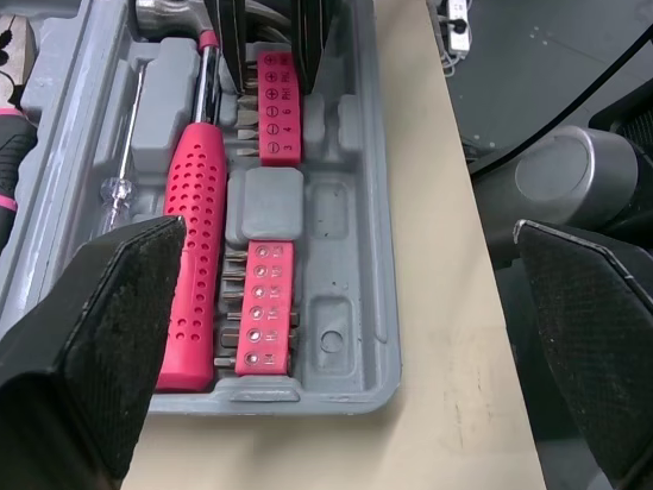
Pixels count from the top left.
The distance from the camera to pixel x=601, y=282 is 7 cm.
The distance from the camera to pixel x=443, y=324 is 17 cm.
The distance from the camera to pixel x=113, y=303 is 7 cm.
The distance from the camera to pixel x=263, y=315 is 15 cm.
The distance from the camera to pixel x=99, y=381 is 6 cm.
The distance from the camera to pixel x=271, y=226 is 17 cm.
